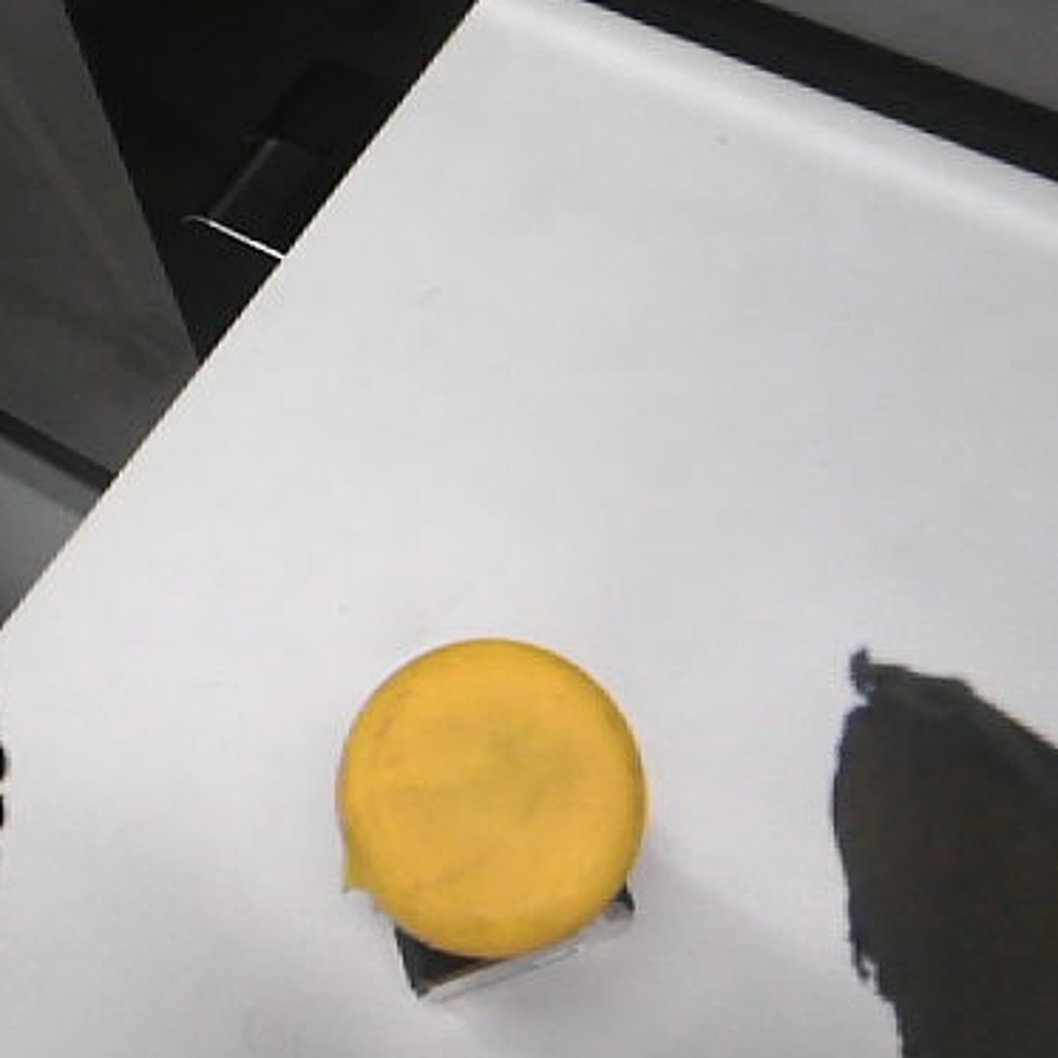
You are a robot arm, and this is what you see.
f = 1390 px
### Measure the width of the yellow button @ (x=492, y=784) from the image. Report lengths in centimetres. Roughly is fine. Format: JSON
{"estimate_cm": 4}

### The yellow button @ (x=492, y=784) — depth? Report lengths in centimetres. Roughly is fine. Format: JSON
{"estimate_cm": 17}

